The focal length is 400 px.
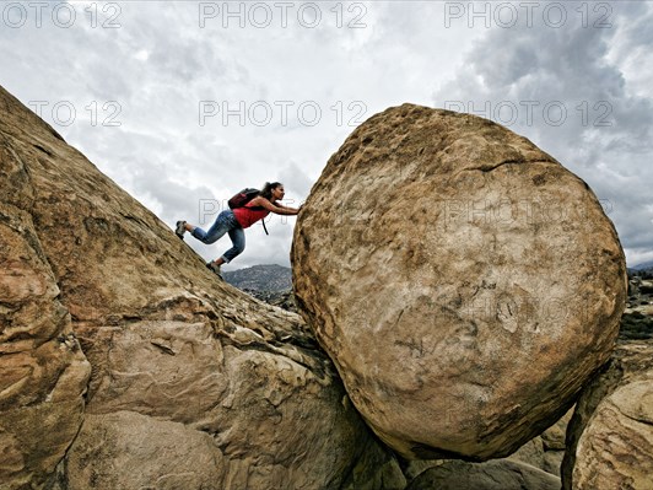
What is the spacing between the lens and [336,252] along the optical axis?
577 centimetres

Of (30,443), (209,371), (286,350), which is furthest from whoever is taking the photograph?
(286,350)

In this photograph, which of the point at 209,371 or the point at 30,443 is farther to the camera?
the point at 209,371

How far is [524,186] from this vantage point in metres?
4.98

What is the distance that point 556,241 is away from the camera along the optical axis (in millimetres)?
4670

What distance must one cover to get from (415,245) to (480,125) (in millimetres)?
2028

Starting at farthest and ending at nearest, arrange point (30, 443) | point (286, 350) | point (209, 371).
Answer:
1. point (286, 350)
2. point (209, 371)
3. point (30, 443)

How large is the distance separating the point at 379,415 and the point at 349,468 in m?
2.10

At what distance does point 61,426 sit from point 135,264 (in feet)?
6.59

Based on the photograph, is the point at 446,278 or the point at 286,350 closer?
the point at 446,278

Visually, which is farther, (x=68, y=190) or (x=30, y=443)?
(x=68, y=190)

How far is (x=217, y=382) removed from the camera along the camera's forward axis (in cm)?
515

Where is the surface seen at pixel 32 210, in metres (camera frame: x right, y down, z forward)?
(-3.41, -0.40, 4.62)

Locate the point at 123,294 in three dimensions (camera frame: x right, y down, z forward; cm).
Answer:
(-252, 61, 495)

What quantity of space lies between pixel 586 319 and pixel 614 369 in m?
1.27

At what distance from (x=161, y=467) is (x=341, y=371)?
2580mm

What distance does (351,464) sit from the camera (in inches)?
268

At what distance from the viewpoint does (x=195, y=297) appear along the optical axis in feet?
18.1

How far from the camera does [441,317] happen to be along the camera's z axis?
4.76 meters

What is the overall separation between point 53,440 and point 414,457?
15.6 ft

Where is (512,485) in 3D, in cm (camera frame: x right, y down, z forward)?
(324, 420, 709)

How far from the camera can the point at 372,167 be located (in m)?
6.12

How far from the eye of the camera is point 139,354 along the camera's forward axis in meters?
4.82
